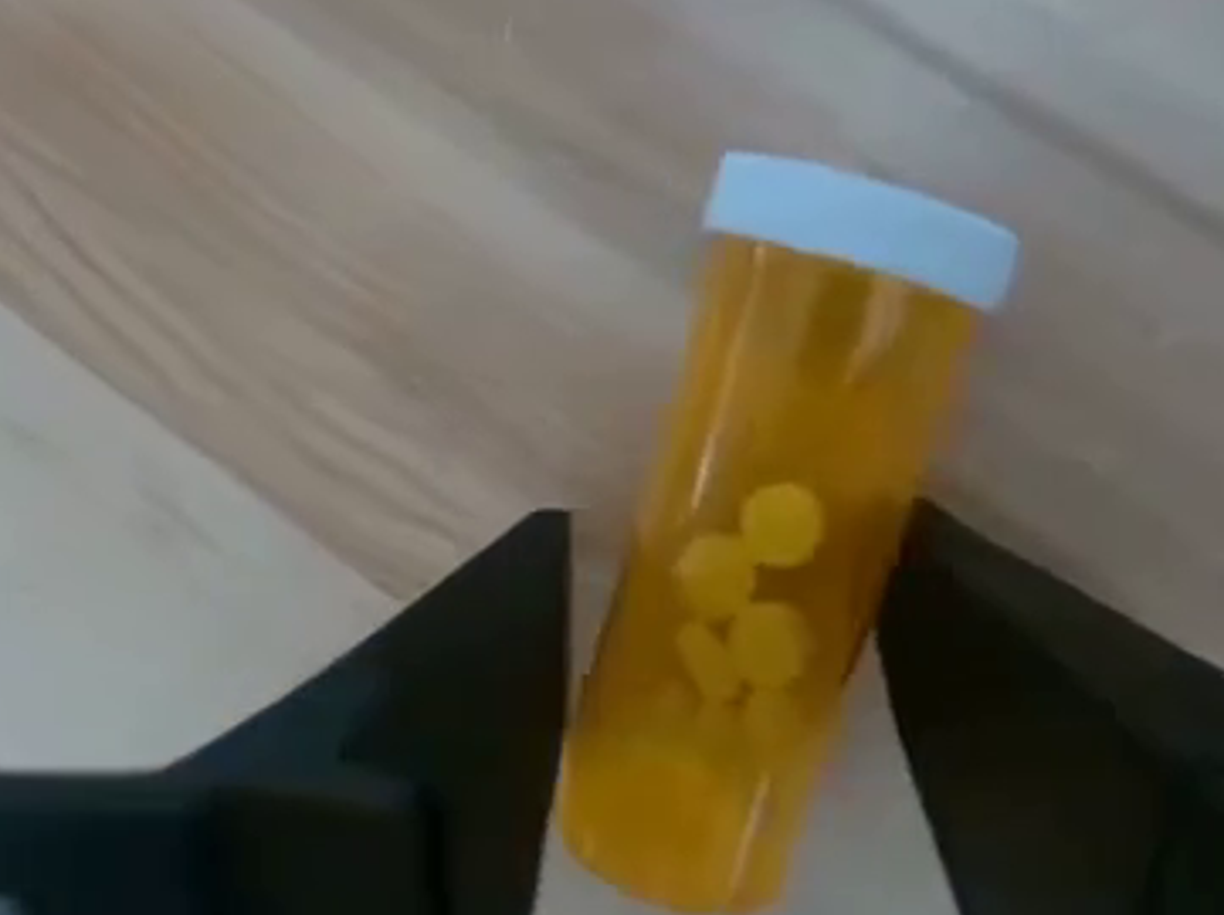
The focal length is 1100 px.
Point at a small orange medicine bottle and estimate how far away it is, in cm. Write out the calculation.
Pixel: (856, 282)
Endpoints: (641, 897), (879, 183)
Apparent size = √((879 - 641)² + (897 - 183)²) = 753 px
Actual size ≈ 6.0 cm
Depth = focal length × actual size / apparent size = 1100 × 6.0 / 753 = 8.8 cm
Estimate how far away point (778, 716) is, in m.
0.088
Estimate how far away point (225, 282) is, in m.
0.107
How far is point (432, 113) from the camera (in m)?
0.104
